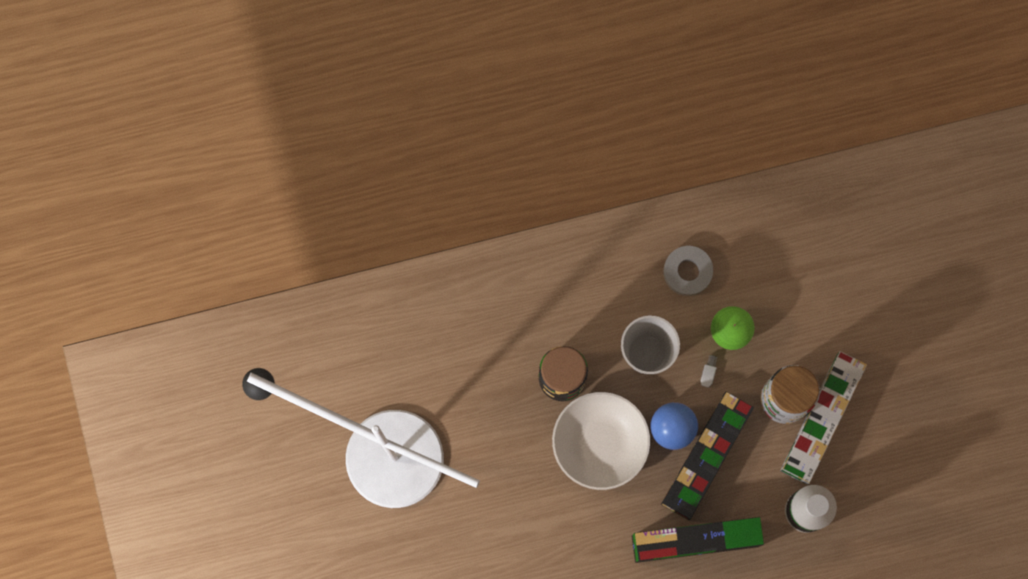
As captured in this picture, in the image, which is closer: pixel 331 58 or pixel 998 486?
pixel 998 486

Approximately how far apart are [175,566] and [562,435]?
1.903ft

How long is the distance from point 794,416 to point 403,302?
587 mm

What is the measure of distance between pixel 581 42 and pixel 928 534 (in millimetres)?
1235

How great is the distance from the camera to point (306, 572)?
141.67 inches

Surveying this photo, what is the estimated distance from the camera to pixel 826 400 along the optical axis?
3.594 m

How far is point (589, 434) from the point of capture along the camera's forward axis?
11.881ft

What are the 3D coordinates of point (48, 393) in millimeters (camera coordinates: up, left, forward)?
(-178, 798, 4353)

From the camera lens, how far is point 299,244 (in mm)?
4389

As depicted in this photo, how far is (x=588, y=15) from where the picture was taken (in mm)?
4446

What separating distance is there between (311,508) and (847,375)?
2.574ft

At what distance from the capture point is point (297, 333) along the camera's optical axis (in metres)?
3.647

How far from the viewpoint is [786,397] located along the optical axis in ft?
11.465

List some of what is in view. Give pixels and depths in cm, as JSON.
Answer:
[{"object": "box", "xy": [697, 539], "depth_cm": 351.5}]

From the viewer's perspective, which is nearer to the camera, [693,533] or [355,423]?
[355,423]

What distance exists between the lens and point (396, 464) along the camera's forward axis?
3606 millimetres

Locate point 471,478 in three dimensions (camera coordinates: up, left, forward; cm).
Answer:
(-24.5, 5.6, 329.0)

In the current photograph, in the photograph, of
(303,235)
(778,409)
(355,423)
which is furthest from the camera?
(303,235)
